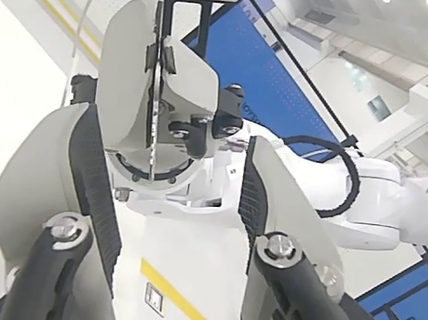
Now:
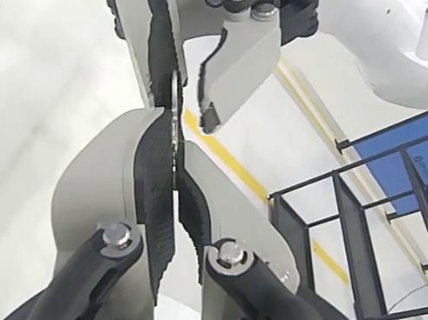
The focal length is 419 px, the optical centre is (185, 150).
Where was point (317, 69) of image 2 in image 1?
hidden
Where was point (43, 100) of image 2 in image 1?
hidden
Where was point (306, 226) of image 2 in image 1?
out of view
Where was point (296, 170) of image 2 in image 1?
out of view
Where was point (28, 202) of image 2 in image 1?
out of view
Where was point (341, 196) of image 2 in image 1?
out of view
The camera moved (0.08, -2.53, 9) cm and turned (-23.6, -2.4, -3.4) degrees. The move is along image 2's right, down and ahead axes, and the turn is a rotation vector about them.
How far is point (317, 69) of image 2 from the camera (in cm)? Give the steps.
Same point in image 1: hidden, so can't triangulate
Depth ≈ 382.0 cm
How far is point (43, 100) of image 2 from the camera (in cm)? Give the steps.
Same point in image 1: hidden, so can't triangulate
Depth ≈ 30.9 cm
